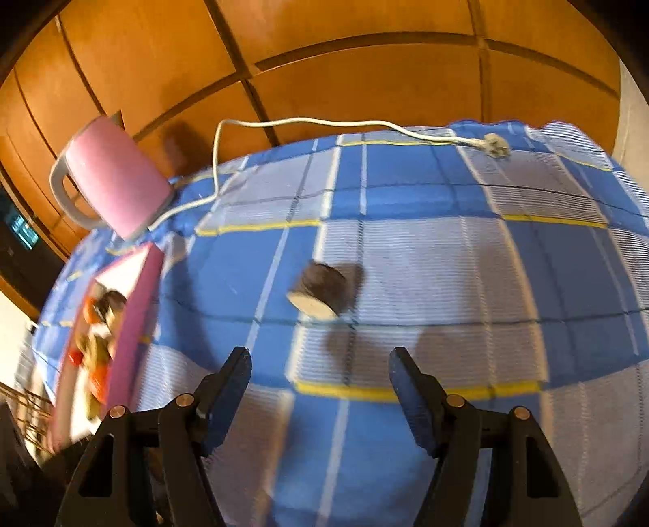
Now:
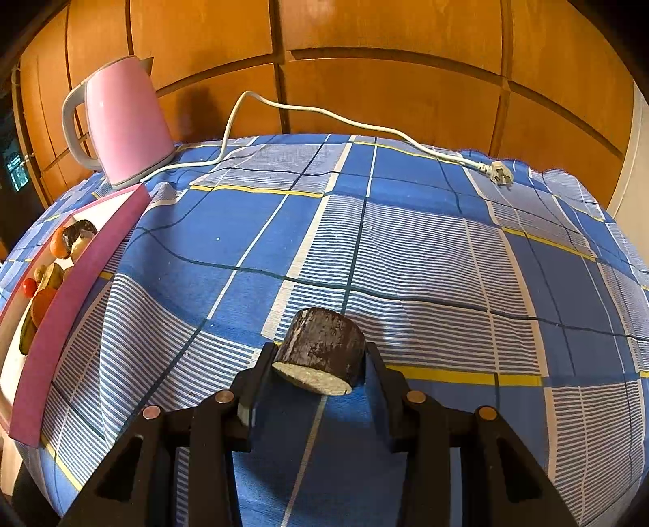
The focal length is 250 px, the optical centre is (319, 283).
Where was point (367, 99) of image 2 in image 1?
[345, 94]
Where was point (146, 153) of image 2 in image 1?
[144, 202]
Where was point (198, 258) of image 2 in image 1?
[221, 312]
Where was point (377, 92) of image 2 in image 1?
[352, 84]
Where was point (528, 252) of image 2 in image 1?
[531, 239]
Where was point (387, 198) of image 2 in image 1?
[382, 210]
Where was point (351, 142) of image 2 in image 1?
[339, 145]
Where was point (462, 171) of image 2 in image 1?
[456, 152]
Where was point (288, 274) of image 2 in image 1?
[300, 318]
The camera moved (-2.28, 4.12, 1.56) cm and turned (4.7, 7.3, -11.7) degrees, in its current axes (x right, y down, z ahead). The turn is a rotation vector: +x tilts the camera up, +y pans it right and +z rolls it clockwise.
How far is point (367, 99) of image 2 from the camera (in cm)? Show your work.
Match in image 1: (345, 94)
Lens distortion: too large to triangulate
Depth ≈ 32.6 cm
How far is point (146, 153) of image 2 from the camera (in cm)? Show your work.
Match in image 1: (144, 202)
Lens distortion: too large to triangulate
Depth ≈ 29.7 cm
